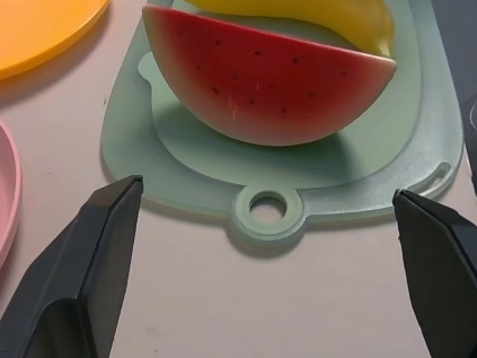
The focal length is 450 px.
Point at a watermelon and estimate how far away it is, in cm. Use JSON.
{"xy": [265, 88], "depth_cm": 22.0}
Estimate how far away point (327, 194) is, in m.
0.23
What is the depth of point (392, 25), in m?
0.29
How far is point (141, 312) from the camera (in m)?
0.20
